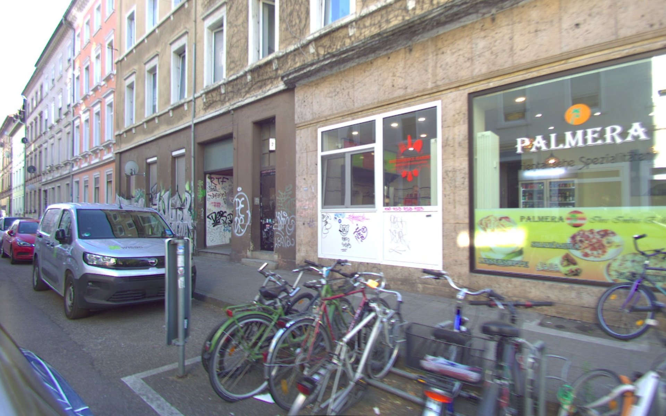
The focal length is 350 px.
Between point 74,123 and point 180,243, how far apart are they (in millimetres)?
22852

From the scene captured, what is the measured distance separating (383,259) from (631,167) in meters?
6.10

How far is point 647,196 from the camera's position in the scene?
7517 mm

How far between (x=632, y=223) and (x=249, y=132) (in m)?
8.23

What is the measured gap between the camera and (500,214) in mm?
5182

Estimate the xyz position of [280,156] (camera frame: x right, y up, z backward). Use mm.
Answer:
(-1172, 1226, -8609)

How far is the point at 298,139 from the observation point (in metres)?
8.04

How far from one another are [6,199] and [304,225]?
60.9 m

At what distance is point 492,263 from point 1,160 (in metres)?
72.3

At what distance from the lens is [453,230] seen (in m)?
5.57

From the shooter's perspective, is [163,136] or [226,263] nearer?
[226,263]

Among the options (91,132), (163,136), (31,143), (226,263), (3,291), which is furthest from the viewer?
(31,143)

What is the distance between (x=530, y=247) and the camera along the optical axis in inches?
192

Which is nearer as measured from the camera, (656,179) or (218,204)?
(656,179)

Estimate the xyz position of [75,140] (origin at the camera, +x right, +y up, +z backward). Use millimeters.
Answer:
(-16771, 4291, -22949)

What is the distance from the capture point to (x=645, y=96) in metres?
5.47

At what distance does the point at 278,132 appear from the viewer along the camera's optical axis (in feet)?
34.1

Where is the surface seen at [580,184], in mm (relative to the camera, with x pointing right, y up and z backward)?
(5649, 481, -7726)

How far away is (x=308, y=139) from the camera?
25.7ft

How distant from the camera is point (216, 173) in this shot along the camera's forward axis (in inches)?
450

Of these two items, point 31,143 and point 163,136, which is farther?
point 31,143

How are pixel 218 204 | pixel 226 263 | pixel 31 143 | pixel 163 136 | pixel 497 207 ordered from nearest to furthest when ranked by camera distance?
pixel 497 207, pixel 226 263, pixel 218 204, pixel 163 136, pixel 31 143

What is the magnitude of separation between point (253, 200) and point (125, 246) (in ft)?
14.0
